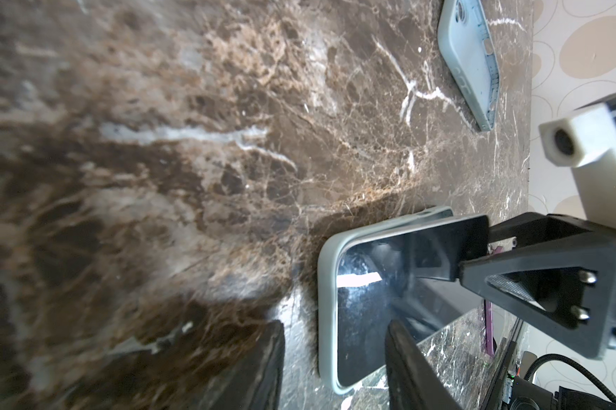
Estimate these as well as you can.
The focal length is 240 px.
For alignment with the phone at (387, 264), the direction of travel is right.
Along the tool axis, the phone at (387, 264) sits beyond the tool tip by 1.4 inches.
